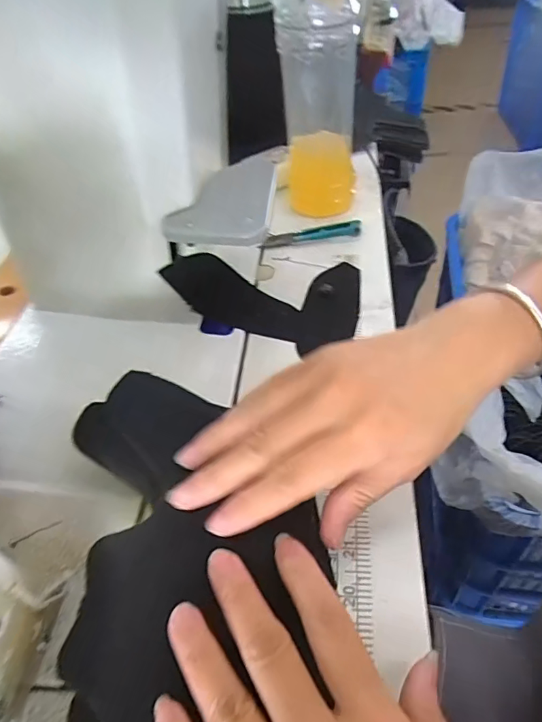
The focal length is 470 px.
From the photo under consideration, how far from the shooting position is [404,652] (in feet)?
0.70

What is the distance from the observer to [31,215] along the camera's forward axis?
331mm

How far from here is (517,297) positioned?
0.24m

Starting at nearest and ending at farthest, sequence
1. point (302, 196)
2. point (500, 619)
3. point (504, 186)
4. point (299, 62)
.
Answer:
point (299, 62), point (302, 196), point (500, 619), point (504, 186)

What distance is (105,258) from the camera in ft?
1.15

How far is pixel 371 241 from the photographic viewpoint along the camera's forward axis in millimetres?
470

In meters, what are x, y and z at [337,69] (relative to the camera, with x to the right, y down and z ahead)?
(0.060, -0.256, 0.427)

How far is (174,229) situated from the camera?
317 millimetres

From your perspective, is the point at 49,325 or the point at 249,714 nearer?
the point at 249,714

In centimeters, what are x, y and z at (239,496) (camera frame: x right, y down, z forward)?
(-1.4, 6.1, 20.7)

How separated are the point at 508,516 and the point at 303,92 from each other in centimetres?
45.0

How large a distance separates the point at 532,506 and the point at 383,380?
1.241ft

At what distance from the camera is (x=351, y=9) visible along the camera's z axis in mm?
398

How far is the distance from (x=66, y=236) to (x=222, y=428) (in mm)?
199

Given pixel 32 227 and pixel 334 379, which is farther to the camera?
pixel 32 227

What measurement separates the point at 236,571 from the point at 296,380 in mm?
89

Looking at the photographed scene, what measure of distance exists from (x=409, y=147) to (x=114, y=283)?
568mm

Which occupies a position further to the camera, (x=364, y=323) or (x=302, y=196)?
(x=302, y=196)

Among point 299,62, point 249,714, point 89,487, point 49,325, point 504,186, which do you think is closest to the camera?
point 249,714

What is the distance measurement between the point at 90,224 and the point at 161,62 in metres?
0.11

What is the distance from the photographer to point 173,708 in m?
0.17

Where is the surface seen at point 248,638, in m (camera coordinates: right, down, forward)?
(-0.008, 0.104, 0.170)

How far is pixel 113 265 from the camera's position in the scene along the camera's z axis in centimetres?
35.4
